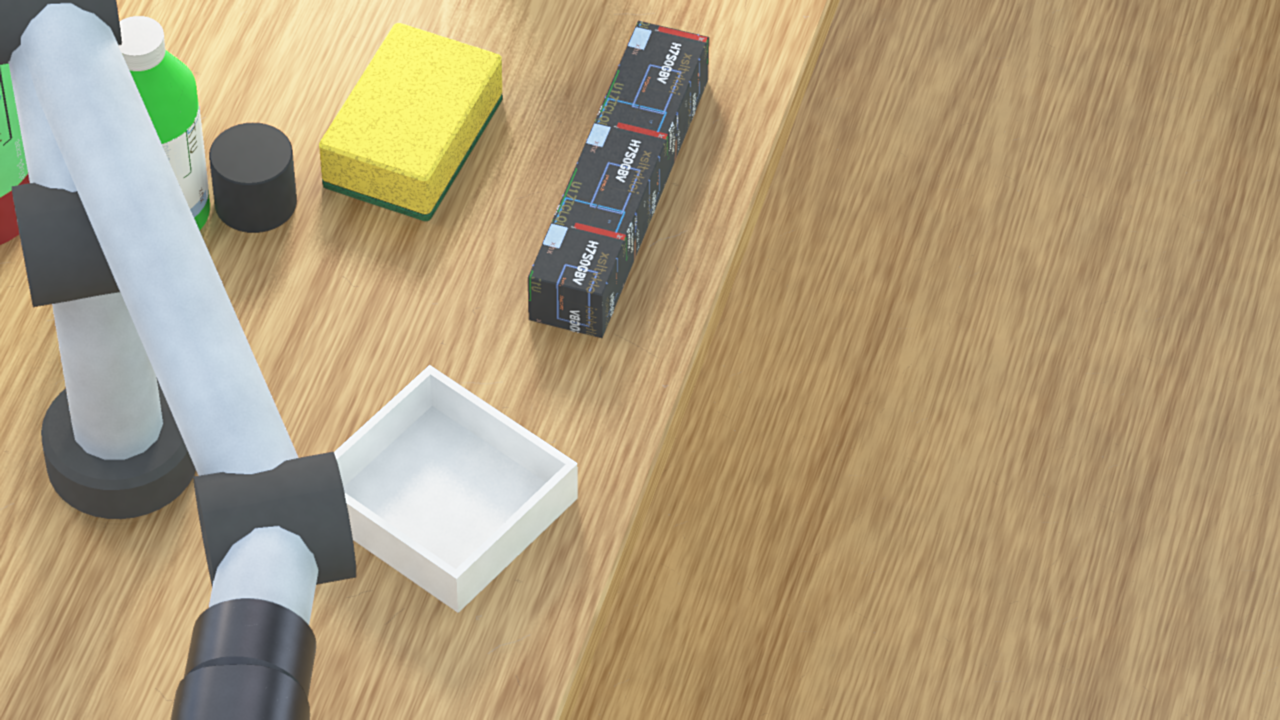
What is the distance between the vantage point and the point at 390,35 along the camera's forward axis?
8.092 ft

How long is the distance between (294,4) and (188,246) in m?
0.47

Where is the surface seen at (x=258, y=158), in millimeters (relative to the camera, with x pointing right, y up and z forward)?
(-222, 117, 2397)

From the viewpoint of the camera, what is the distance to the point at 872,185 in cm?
337.8

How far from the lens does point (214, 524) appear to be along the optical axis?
79.48 inches

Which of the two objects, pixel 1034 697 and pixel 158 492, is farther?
pixel 1034 697

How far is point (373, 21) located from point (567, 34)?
12.0cm

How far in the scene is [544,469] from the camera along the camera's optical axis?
7.532 feet

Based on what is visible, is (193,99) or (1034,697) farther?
(1034,697)

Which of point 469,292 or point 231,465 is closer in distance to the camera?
point 231,465

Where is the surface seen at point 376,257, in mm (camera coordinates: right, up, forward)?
(-154, 60, 2409)

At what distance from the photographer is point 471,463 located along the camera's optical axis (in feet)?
7.58

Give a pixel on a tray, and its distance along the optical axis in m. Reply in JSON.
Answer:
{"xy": [450, 487], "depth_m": 2.301}

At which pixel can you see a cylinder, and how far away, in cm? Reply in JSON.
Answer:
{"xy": [253, 177], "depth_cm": 238.8}

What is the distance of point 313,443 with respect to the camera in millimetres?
2324

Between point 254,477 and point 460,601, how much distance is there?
24.2cm

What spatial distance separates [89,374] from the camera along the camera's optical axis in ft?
7.26

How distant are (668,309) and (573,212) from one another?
7.9cm

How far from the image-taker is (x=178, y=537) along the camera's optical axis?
2282 mm
